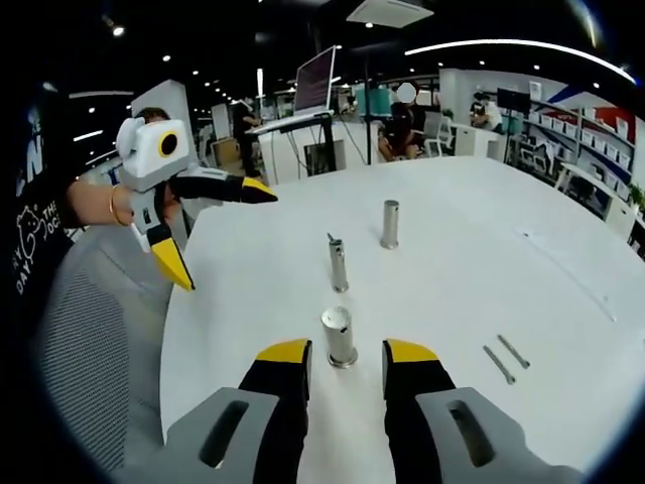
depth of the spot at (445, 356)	15.5 cm
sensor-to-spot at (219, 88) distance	334.9 cm
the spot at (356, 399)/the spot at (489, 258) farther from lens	the spot at (489, 258)
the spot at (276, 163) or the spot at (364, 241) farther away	the spot at (276, 163)
